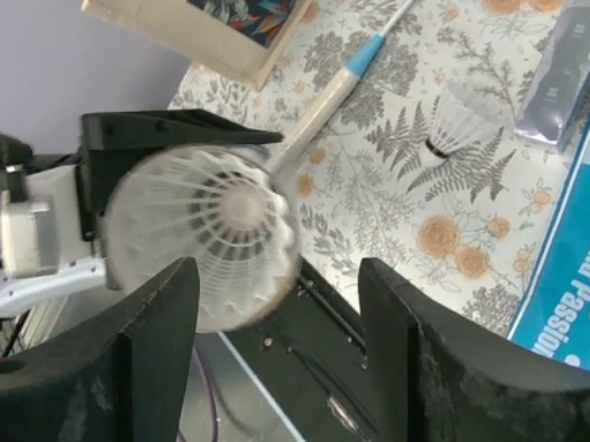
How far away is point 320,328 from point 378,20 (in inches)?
13.53

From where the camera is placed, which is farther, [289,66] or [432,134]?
[289,66]

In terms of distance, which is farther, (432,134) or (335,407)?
(335,407)

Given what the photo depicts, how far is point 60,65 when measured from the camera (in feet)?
2.34

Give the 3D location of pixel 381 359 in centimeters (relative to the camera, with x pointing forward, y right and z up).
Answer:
(12.4, 2.0, -3.2)

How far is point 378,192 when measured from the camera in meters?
0.56

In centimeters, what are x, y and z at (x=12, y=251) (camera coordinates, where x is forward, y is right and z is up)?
(27.5, -15.0, -1.6)

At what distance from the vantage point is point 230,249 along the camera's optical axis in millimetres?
199

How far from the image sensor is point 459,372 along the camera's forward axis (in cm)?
7.3

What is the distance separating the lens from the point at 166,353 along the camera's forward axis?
0.374 feet

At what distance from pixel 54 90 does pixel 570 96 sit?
2.128 ft

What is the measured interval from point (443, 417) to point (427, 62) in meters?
0.51

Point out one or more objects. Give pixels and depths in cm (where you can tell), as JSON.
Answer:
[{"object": "small clear pack", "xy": [581, 57]}, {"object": "loose shuttlecock", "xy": [457, 124], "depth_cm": 48.5}]

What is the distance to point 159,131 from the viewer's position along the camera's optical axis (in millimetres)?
334

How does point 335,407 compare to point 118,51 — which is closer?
point 335,407

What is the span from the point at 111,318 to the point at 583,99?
437 millimetres

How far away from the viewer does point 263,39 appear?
25.13 inches

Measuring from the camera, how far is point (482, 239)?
0.48 metres
